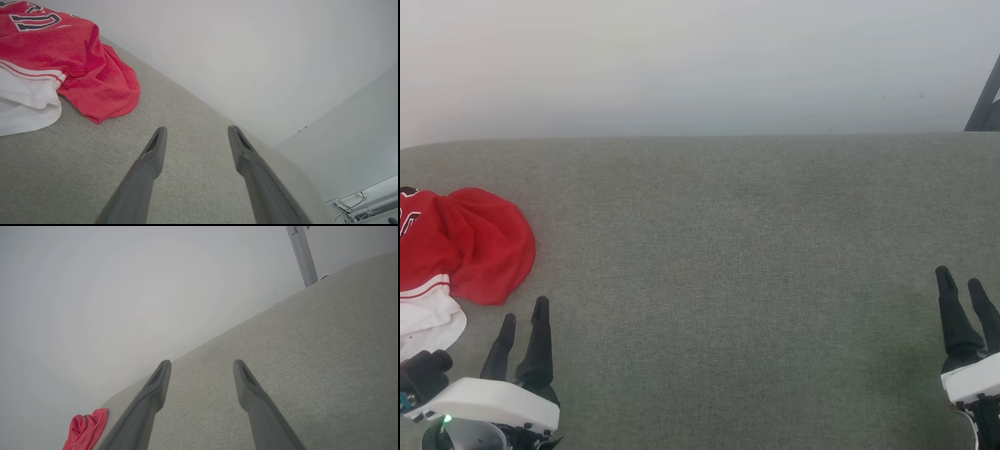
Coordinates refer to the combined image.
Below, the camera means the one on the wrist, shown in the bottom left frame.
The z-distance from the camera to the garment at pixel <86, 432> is 0.430 m.
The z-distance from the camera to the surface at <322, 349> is 0.222 m.
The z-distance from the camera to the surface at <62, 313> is 0.633 m.
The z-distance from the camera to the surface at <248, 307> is 0.604 m.
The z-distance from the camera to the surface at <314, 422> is 0.167 m.
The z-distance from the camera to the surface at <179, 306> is 0.611 m.
